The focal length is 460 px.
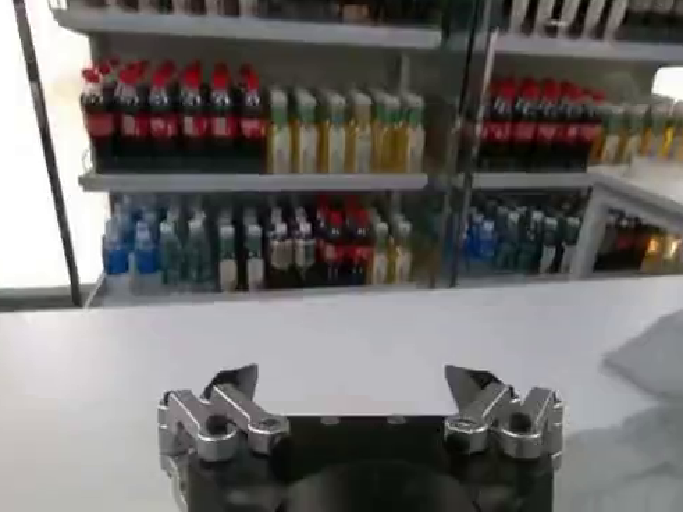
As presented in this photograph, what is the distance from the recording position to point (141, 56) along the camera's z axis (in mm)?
1317

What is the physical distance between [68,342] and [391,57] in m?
1.384

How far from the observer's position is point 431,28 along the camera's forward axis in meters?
1.179

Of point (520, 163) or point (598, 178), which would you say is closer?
point (598, 178)

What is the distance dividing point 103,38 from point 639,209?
4.847ft

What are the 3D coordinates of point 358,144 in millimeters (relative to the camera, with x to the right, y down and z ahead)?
(43, -294, 1216)

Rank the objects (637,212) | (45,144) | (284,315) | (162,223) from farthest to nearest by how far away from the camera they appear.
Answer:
(162,223)
(637,212)
(45,144)
(284,315)

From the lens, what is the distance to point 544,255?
146.5cm

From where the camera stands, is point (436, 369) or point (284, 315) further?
point (284, 315)

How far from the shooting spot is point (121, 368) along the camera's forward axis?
1.200ft

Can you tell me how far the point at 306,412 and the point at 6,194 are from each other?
6.071ft

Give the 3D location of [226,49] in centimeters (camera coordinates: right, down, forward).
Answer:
(-34.3, -61.3, 135.6)

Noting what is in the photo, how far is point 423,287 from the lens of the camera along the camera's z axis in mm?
1355

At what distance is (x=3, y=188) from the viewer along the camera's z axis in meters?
1.663

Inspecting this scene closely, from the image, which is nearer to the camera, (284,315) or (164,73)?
(284,315)

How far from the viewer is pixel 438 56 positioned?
1.196 meters

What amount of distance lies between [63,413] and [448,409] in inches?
11.08

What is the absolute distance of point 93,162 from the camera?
110.6cm

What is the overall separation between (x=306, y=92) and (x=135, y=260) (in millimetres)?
636

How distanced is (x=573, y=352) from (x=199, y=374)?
33.8cm

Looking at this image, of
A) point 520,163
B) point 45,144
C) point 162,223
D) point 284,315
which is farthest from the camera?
point 520,163

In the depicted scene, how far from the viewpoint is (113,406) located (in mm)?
327

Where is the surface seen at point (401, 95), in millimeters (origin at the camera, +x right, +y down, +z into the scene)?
(165, -445, 1284)
